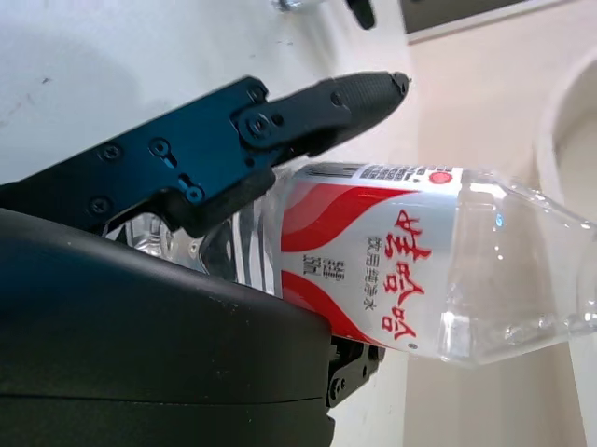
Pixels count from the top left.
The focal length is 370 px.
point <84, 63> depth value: 14 centimeters.
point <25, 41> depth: 12 centimeters.
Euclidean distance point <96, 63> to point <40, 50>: 2 centimeters.
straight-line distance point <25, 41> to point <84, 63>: 2 centimeters.
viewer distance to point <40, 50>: 13 centimeters.
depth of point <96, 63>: 15 centimeters.
